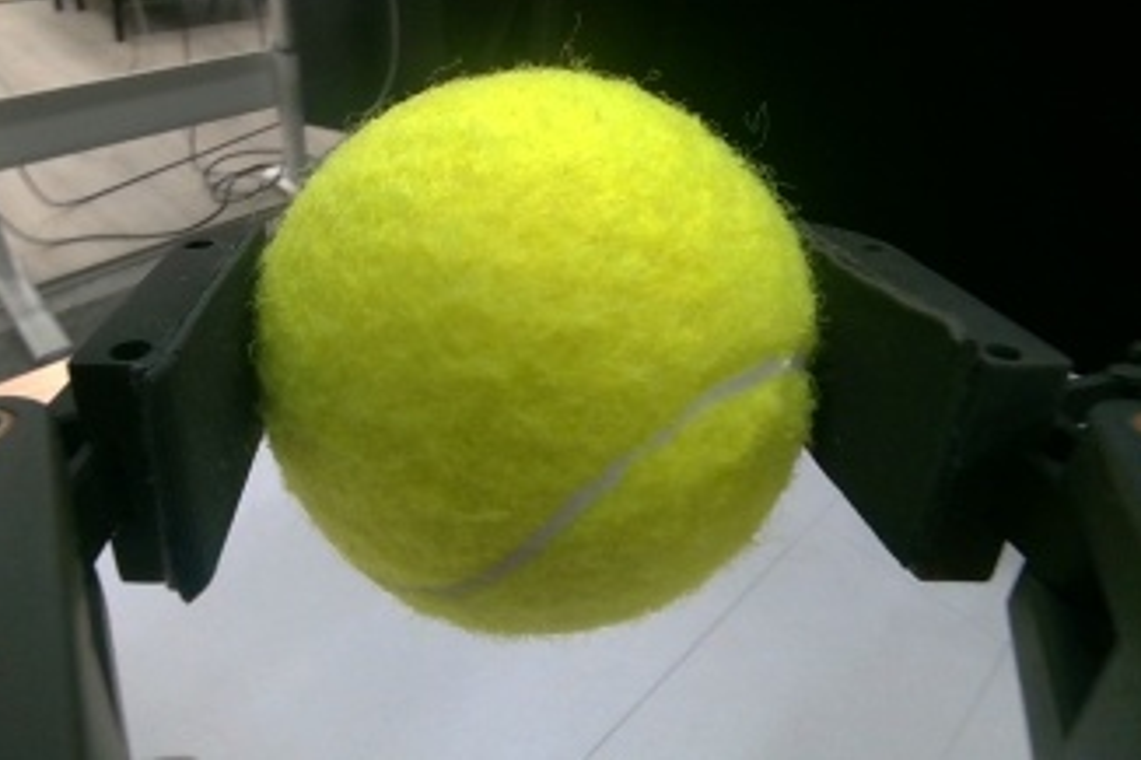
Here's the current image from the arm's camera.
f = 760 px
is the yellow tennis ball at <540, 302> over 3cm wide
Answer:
Yes
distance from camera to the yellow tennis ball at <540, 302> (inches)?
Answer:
3.0in
